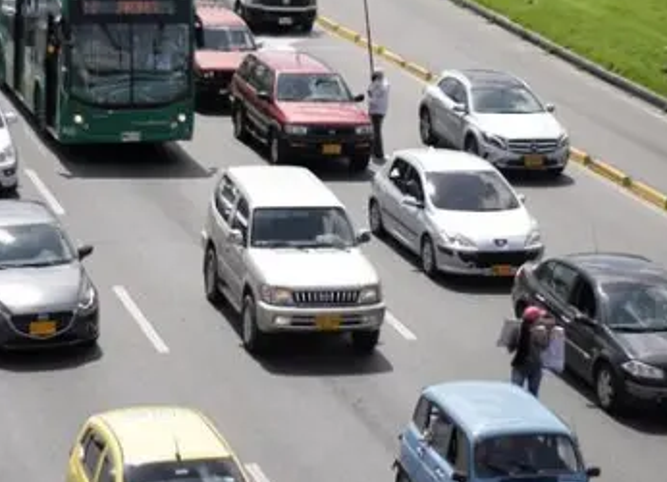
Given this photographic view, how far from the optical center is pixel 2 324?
2497cm

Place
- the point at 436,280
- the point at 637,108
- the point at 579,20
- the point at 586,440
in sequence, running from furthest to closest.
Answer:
the point at 579,20 → the point at 637,108 → the point at 436,280 → the point at 586,440

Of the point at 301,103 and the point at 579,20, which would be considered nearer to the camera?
the point at 301,103

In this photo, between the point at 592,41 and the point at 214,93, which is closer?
the point at 214,93

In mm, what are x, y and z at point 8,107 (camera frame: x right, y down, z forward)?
(-6059, -2496, 39103)

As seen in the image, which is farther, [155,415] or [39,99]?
[39,99]

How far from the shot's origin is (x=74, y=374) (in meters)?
25.0

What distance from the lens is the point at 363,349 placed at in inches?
1035

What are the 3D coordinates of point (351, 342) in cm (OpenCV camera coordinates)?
(23, 127, 2647)

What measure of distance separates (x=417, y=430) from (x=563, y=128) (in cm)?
1892

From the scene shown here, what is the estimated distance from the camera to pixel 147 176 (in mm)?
34849

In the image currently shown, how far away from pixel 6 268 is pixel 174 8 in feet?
31.2

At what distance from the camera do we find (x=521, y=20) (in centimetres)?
4945

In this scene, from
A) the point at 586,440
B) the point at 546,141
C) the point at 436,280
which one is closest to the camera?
the point at 586,440

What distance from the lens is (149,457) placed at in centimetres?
1823

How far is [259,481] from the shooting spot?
21.8 metres

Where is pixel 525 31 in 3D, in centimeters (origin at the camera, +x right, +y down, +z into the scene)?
(443, -482, 4834)

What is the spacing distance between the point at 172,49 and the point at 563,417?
1253 cm

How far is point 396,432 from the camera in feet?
77.2

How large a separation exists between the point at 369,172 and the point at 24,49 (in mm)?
6839

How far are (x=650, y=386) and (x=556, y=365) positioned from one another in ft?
3.94

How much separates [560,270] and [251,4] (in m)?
21.7

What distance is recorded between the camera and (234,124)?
38.1 metres
